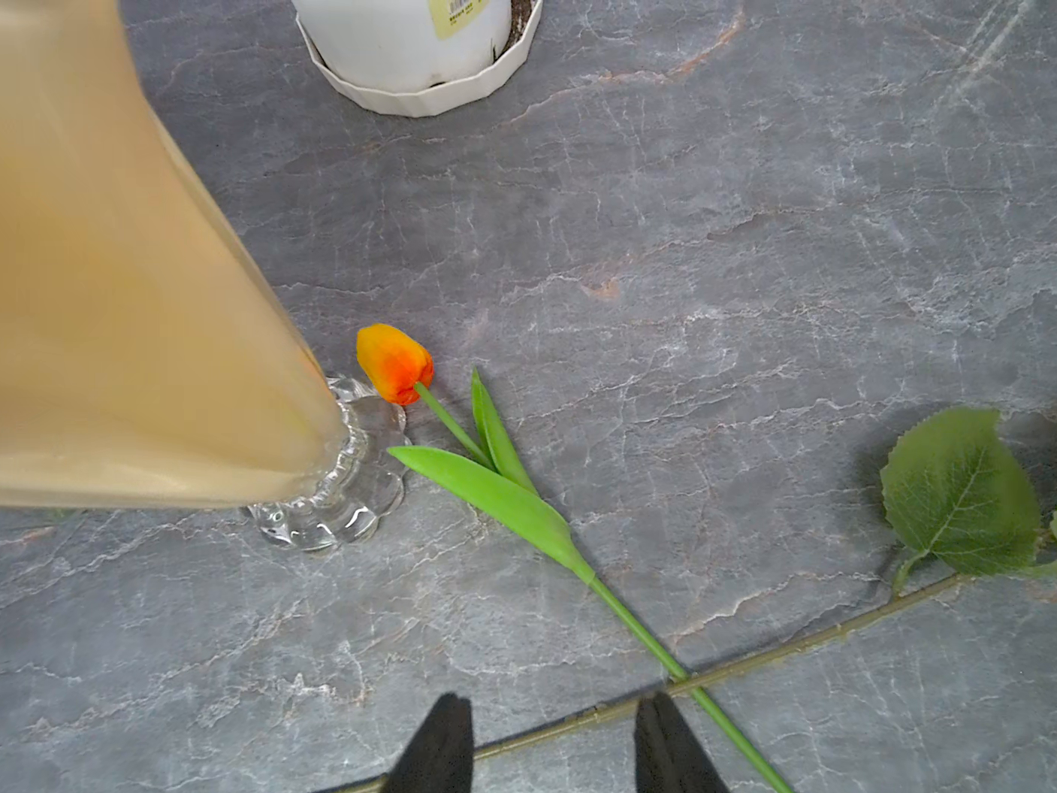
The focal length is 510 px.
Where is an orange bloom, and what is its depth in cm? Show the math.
Location: (397, 361)
Edge pixels: (357, 335), (415, 382)
Size in the image = sqrt((415 - 357)^2 + (382 - 335)^2) = 75 px
True size ≈ 3.9 cm
Distance from the camera = focal length * true size / size in the image = 510 * 3.9 / 75 = 26.5 cm
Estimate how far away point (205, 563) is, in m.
0.26
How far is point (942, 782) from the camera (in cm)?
21.8
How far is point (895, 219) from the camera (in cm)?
29.6
